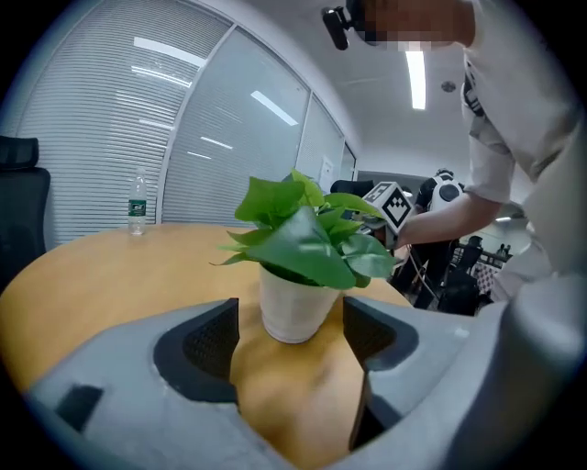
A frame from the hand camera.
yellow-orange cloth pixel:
yellow-orange cloth not visible
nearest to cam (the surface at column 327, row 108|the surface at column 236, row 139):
the surface at column 236, row 139
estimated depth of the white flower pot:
122 millimeters
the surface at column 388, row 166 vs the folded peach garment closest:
not found
